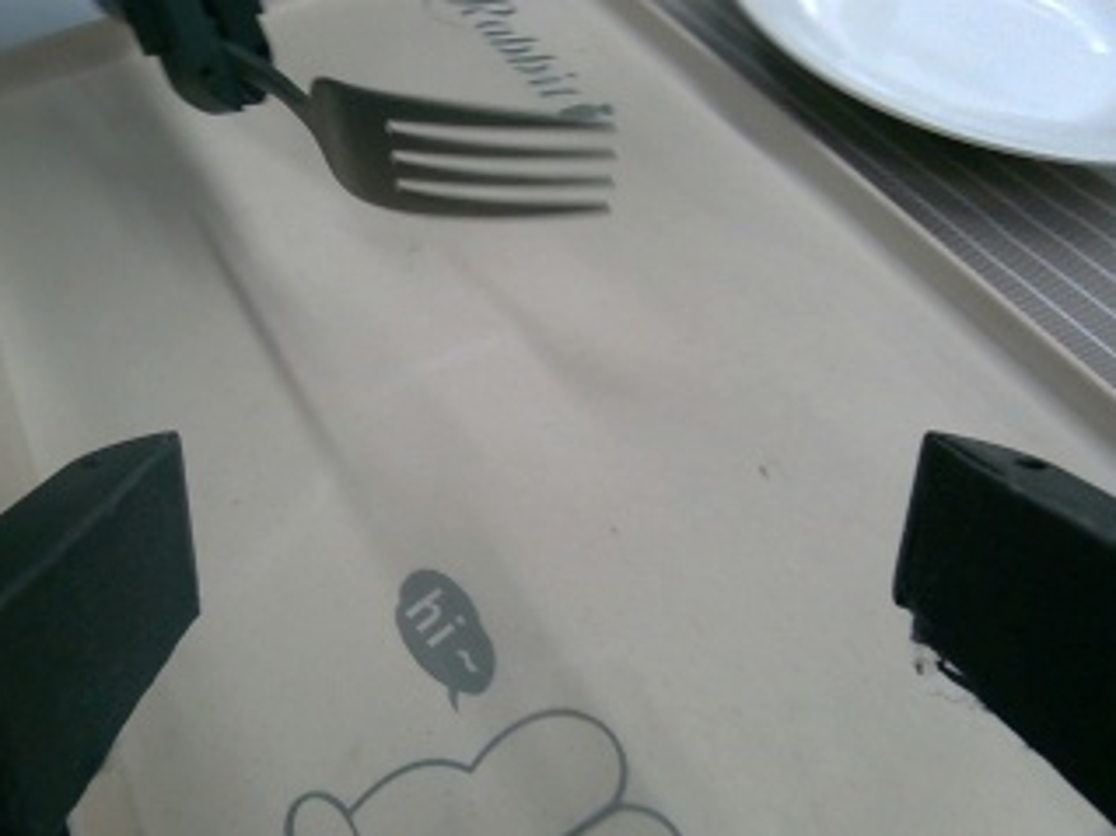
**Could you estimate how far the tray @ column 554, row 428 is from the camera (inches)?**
8.2 in.

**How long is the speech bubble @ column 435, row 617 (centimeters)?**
3.1 cm.

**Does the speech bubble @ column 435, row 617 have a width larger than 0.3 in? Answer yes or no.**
Yes.

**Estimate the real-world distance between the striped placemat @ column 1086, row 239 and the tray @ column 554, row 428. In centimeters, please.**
19.0 cm.

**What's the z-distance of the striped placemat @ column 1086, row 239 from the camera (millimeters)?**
244 mm.

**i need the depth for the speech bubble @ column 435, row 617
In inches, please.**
7.2 in.

